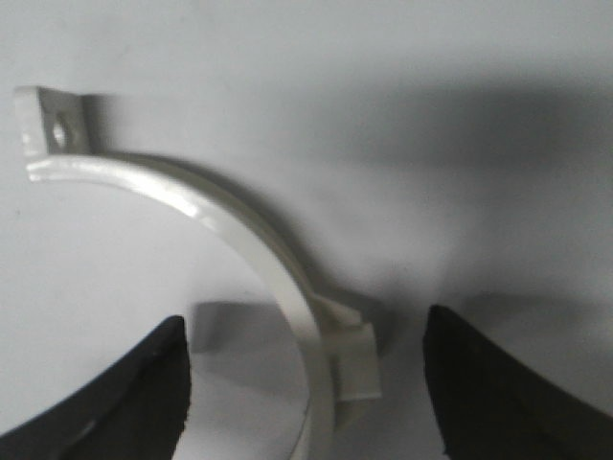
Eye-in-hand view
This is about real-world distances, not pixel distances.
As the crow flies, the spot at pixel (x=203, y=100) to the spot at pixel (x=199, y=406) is 3.3 inches.
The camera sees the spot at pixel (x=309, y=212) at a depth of 5.0 inches.
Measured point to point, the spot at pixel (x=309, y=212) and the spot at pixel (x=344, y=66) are 1.5 inches apart.
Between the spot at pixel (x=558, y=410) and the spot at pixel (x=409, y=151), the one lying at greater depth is the spot at pixel (x=409, y=151).
